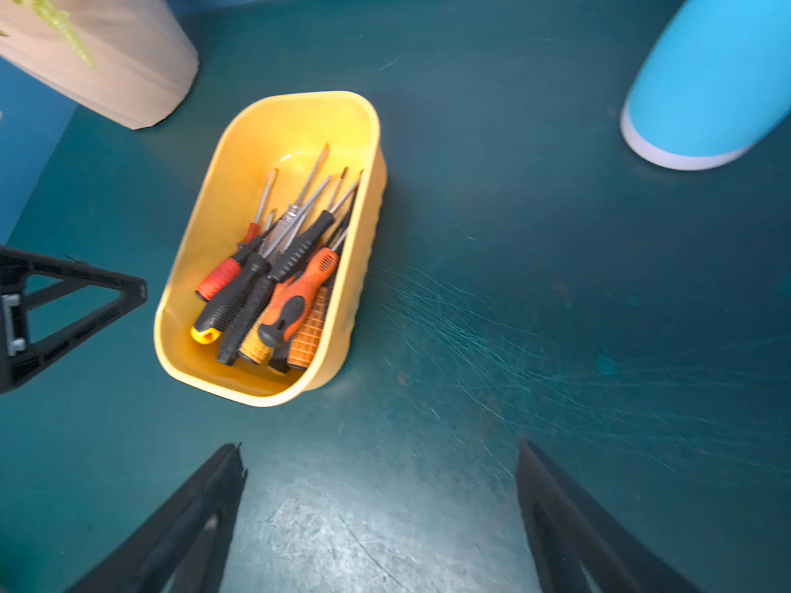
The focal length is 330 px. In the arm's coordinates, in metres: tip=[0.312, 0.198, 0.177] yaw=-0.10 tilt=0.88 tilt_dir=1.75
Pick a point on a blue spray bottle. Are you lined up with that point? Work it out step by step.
Blue spray bottle: pixel (718, 88)
Going straight down, the gripper lands at: (443, 446)
Error right in the image ≈ 0.180 m
Error up in the image ≈ 0.184 m
Image right, in the arm's axes = (cos(yaw), sin(yaw)) = (cos(-0.10), sin(-0.10)) = (0.995, -0.100)
Image up, in the arm's axes = (-sin(yaw), cos(yaw)) = (0.100, 0.995)
Move = error right * image right + error up * image up = 0.180 * (0.995, -0.100) + 0.184 * (0.100, 0.995) = (0.197, 0.165) m
New position = tip + move = (0.312, 0.198) + (0.197, 0.165) = (0.509, 0.363) m
Length of the move = sqrt(0.197^2 + 0.165^2) = 0.257 m
Lined up (within 0.02 m)? 0.257 >= 0.02, so no
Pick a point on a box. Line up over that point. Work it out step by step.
Box: pixel (215, 205)
Going straight down, the gripper lands at: (443, 446)
Error right in the image ≈ -0.195 m
Error up in the image ≈ 0.197 m
Image right, in the arm's axes = (cos(yaw), sin(yaw)) = (cos(-0.10), sin(-0.10)) = (0.995, -0.100)
Image up, in the arm's axes = (-sin(yaw), cos(yaw)) = (0.100, 0.995)
Move = error right * image right + error up * image up = -0.195 * (0.995, -0.100) + 0.197 * (0.100, 0.995) = (-0.174, 0.216) m
New position = tip + move = (0.312, 0.198) + (-0.174, 0.216) = (0.138, 0.414) m
Length of the move = sqrt((-0.174)^2 + 0.216^2) = 0.277 m
Lined up before the move (within 0.02 m)? 0.277 >= 0.02, so no
